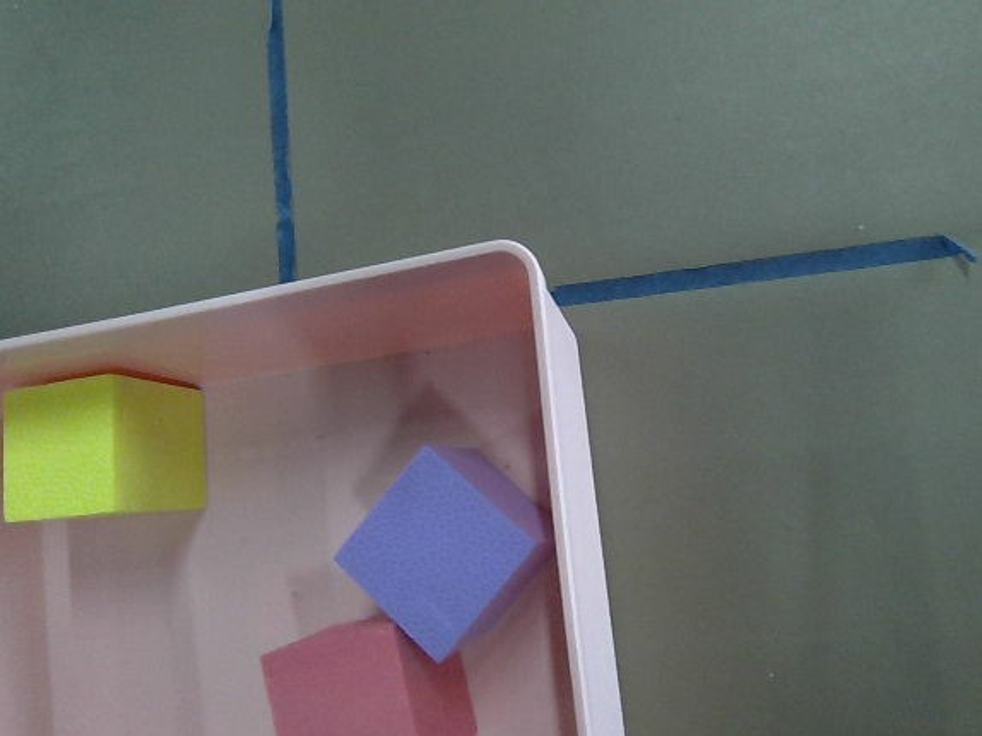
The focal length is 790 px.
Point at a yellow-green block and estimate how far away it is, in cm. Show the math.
Position in the image: (96, 445)
Edges: (97, 375), (107, 514)
Size in pixels = sqrt((107 - 97)**2 + (514 - 375)**2) = 139 px
Actual size ~ 6.2 cm
Depth = focal length * actual size / size in pixels = 790 * 6.2 / 139 = 35.2 cm
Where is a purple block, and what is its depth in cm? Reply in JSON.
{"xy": [454, 540], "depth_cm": 30.9}
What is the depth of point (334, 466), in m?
0.389
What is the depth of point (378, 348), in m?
0.374
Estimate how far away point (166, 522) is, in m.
0.409
